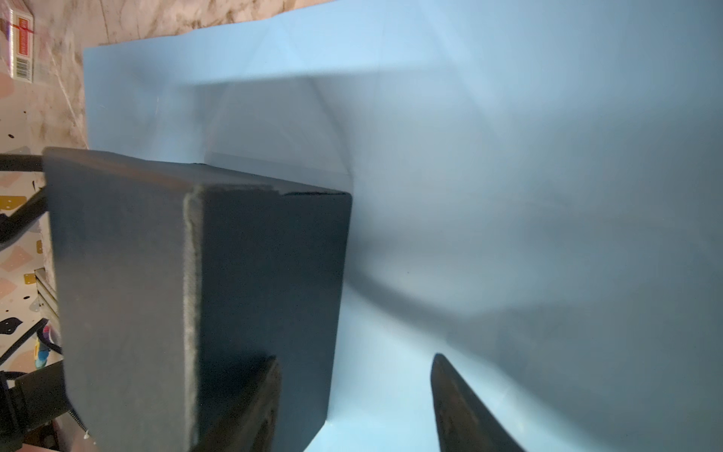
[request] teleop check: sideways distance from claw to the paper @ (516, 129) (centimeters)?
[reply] 5.7 cm right or so.
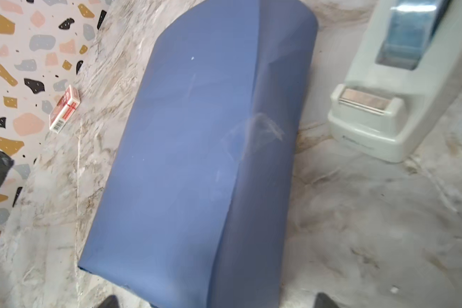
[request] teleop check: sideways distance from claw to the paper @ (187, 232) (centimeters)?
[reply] 1.4 cm left or so.
